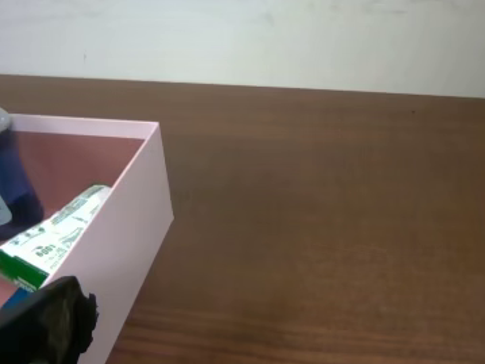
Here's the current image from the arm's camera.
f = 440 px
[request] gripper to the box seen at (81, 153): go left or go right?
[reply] Left!
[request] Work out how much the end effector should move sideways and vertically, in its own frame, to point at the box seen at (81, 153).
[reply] 6.7 inches left / 3.2 inches down.
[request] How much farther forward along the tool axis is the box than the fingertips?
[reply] Approx. 9.2 inches.
